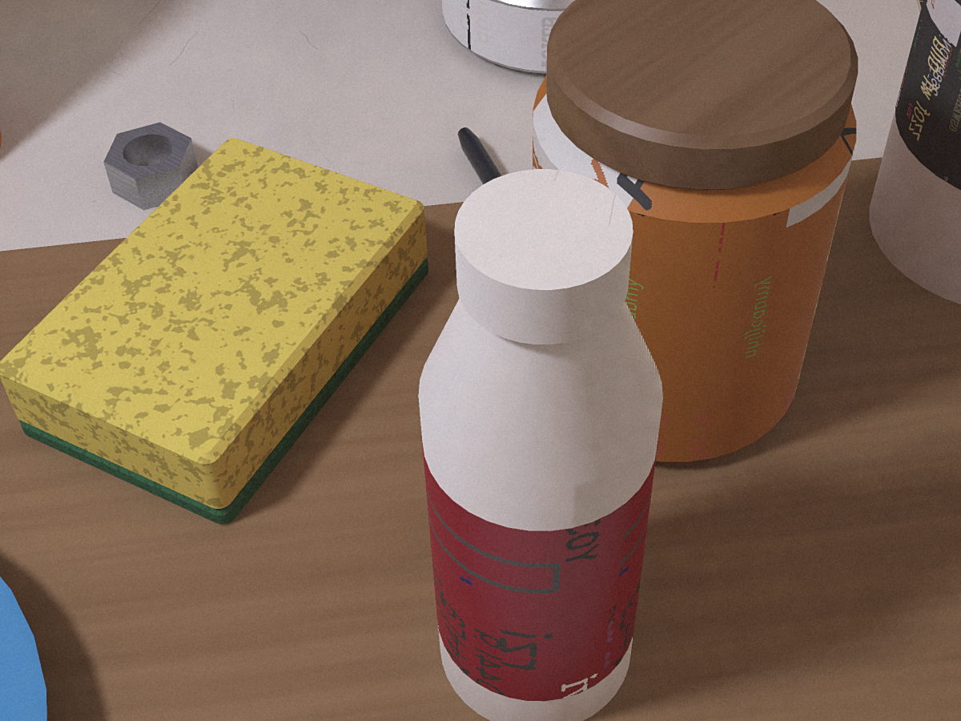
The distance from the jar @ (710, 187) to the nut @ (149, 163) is 23 cm.
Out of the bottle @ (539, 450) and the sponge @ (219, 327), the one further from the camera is the sponge.
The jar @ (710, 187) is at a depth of 29 cm.
